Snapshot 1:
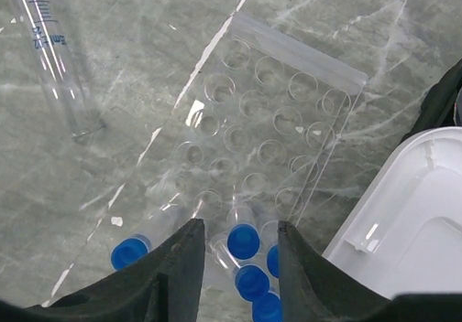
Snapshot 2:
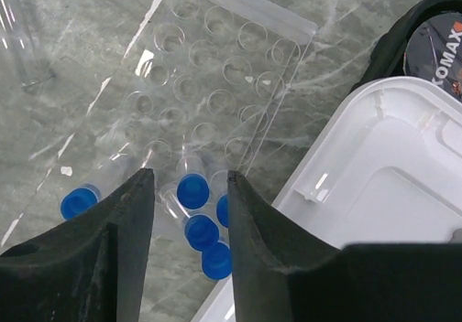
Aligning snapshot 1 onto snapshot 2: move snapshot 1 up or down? up
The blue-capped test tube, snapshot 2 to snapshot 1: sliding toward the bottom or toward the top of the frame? toward the bottom
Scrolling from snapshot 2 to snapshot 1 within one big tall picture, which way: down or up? up
